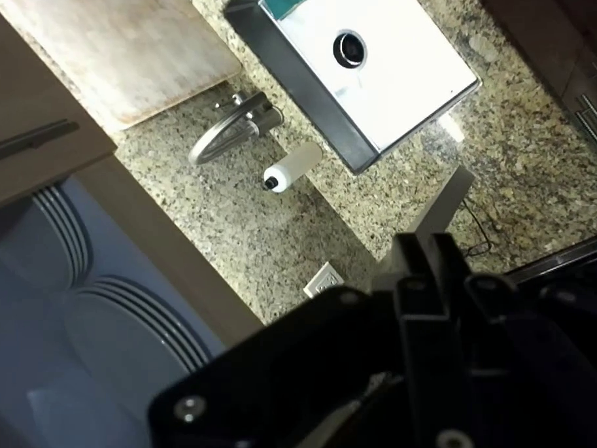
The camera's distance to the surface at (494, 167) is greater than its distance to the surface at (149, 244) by 35.3 centimetres.
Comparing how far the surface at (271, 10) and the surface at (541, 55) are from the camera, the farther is the surface at (271, 10).
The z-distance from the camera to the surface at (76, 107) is 66.4 centimetres.
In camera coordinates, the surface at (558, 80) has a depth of 93.3 centimetres.
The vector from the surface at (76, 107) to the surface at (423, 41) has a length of 77.4 centimetres.
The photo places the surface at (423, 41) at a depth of 109.4 centimetres.
